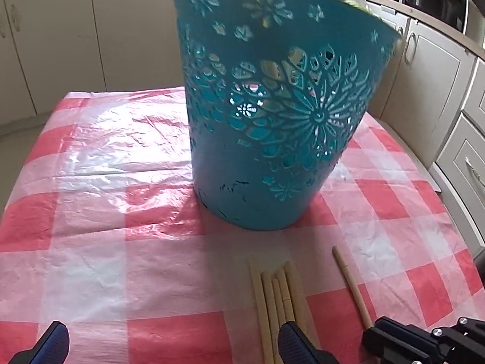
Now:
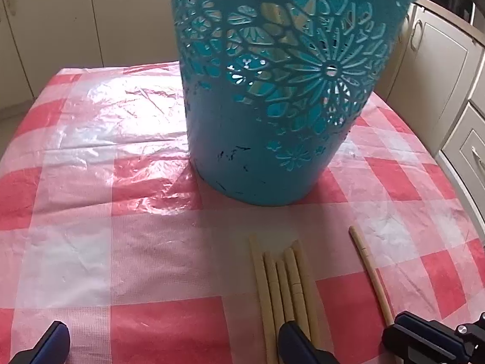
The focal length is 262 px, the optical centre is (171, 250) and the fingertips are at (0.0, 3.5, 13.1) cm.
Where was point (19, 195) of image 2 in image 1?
[37, 218]
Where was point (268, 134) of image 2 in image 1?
[264, 171]
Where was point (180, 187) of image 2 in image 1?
[186, 214]
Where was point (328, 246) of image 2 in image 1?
[318, 265]
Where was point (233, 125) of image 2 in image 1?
[234, 163]
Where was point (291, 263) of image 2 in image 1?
[282, 282]
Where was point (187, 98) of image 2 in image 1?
[193, 135]
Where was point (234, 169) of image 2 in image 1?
[234, 200]
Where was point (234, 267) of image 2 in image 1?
[234, 286]
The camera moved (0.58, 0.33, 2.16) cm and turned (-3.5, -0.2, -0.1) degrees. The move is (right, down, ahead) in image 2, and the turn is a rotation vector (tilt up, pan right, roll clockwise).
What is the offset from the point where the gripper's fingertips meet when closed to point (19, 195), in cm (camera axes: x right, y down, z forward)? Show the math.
Match in image 1: (37, 218)
Lens distortion: too large to triangulate
Estimated depth ≈ 16.7 cm
Right of the camera ≈ -11.3 cm
Down from the camera ≈ -4.1 cm
From the fingertips = (right, down, depth) - fingertips = (-11.3, -4.1, 16.7) - (0.0, 3.5, 13.1) = (-11.3, -7.6, 3.6) cm
Between the fingers? no
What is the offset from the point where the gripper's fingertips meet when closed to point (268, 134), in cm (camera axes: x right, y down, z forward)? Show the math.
Match in image 1: (264, 171)
Lens distortion: too large to triangulate
Estimated depth ≈ 11.2 cm
Right of the camera ≈ 4.7 cm
Down from the camera ≈ -5.6 cm
From the fingertips = (right, down, depth) - fingertips = (4.7, -5.6, 11.2) - (0.0, 3.5, 13.1) = (4.7, -9.1, -1.9) cm
Between the fingers? no
